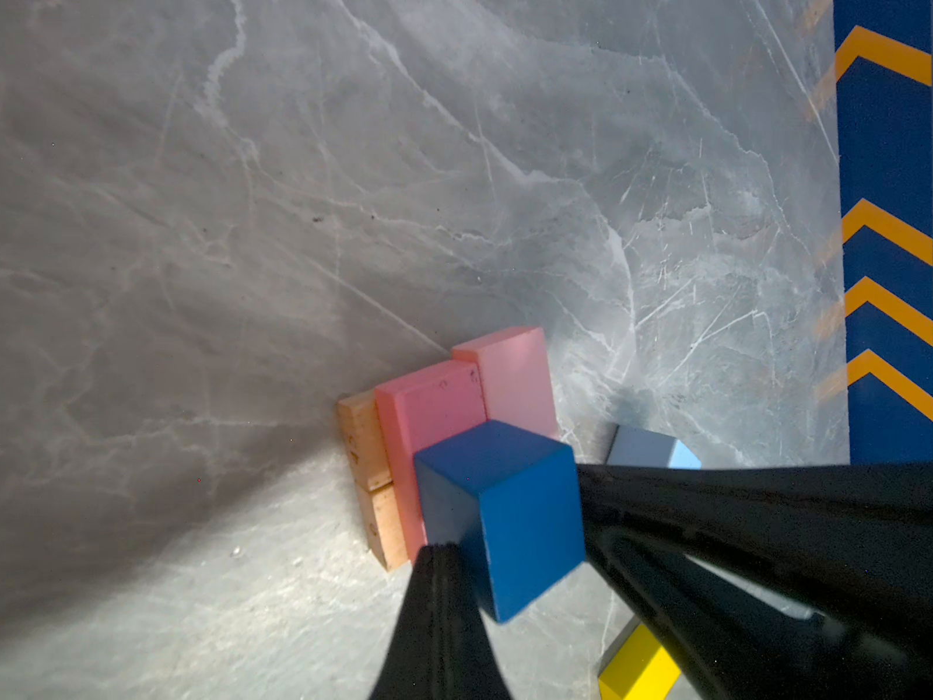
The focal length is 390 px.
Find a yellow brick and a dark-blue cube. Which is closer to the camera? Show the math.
Yellow brick: at (642, 672), depth ≈ 20.1 cm
Dark-blue cube: at (498, 477), depth ≈ 8.6 cm
Compare the depths: 8.6 < 20.1
Closer: dark-blue cube
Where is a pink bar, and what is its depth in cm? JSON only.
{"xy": [428, 404], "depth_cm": 10.8}
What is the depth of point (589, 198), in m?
0.188
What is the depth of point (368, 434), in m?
0.116
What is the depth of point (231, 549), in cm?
11.1
